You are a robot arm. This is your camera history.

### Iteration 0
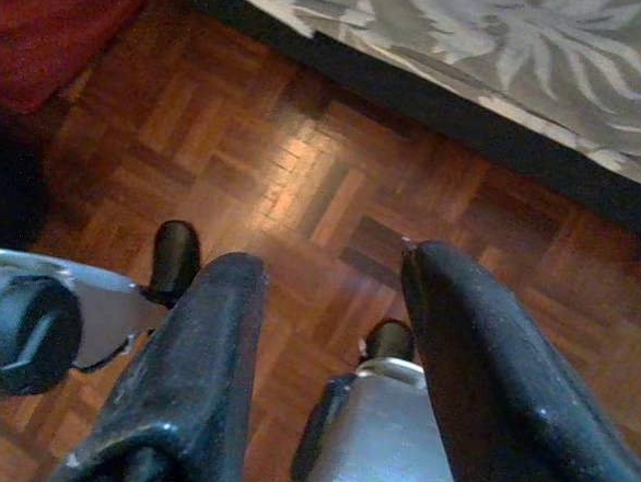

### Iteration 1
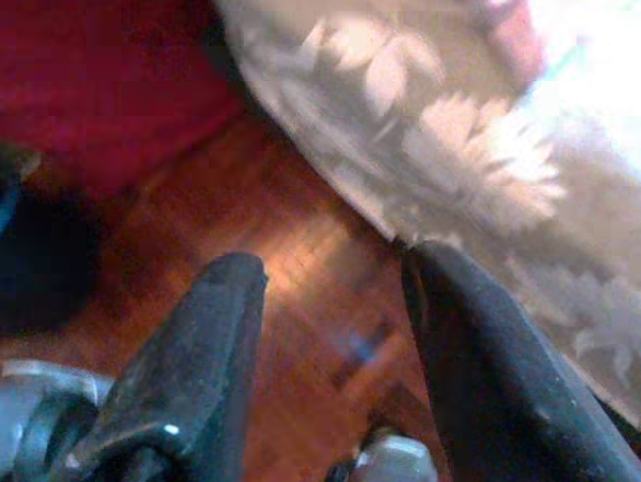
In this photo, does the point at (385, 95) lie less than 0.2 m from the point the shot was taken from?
No.
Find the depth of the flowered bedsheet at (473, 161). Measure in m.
0.304
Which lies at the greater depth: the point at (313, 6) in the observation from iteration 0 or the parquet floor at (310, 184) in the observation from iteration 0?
parquet floor at (310, 184) in the observation from iteration 0
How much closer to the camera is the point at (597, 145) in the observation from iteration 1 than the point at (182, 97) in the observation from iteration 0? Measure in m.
0.452
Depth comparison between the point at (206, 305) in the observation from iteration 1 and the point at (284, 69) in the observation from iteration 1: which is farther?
point at (284, 69) in the observation from iteration 1
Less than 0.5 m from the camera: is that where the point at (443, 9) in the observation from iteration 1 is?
Yes.
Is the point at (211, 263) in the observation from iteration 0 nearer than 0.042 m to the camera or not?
No.
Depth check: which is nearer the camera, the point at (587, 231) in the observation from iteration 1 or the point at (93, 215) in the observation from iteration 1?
point at (587, 231) in the observation from iteration 1
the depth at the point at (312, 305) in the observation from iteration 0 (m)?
0.673
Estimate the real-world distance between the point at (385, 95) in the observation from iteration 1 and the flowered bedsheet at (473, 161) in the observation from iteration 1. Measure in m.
0.079
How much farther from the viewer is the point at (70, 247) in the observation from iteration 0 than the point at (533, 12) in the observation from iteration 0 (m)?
0.421
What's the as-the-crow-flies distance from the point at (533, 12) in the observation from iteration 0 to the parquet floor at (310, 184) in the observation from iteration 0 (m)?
0.412
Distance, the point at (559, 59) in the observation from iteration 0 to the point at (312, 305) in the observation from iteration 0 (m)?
0.460
